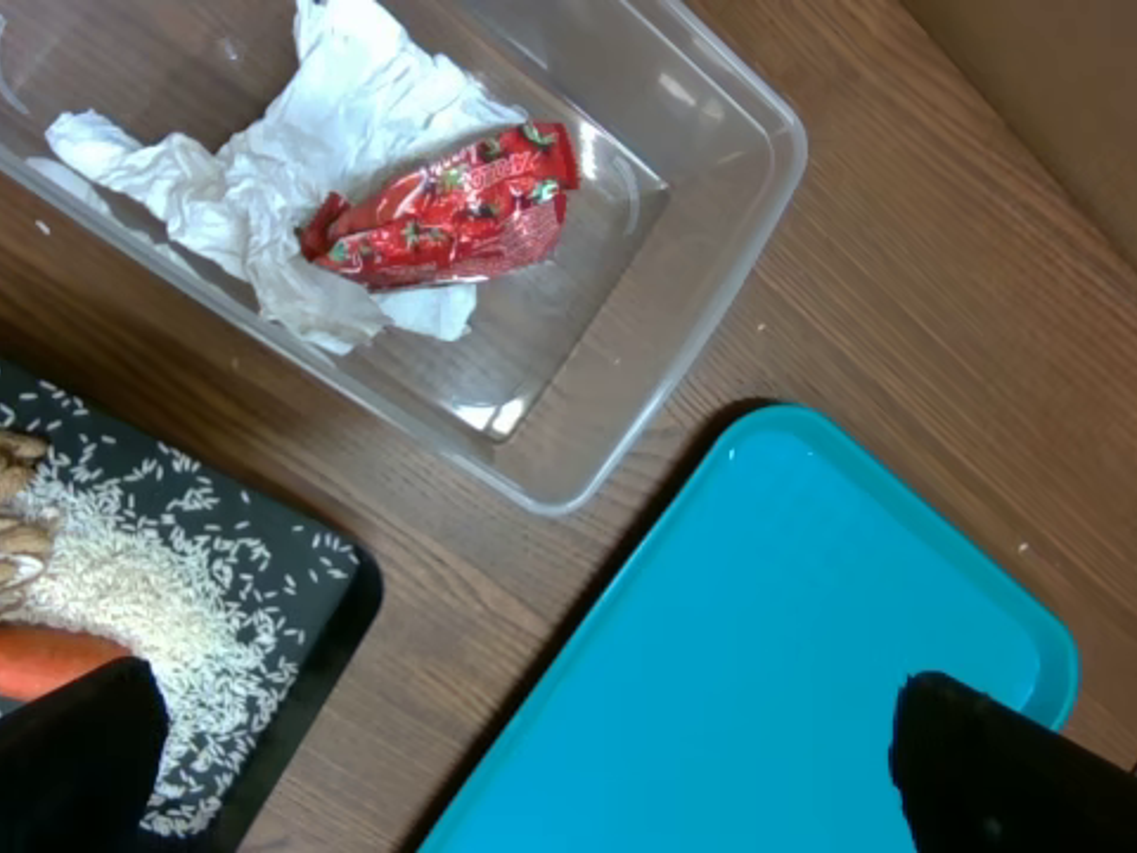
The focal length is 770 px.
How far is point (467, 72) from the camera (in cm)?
35.7
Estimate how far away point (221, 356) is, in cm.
34.7
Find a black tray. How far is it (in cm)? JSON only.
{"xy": [330, 607], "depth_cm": 36.8}
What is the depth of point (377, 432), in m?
0.37
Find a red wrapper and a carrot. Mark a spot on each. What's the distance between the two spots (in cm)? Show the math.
Red wrapper: pixel (463, 223), depth ~ 30.8 cm
Carrot: pixel (15, 662), depth ~ 32.0 cm
Offset across the image ~ 26.1 cm
Depth offset = 32.0 - 30.8 = 1.2 cm
Straight-line distance = sqrt(offset across the image**2 + depth offset**2) = sqrt(26.1**2 + 1.2**2) = 26.1 cm
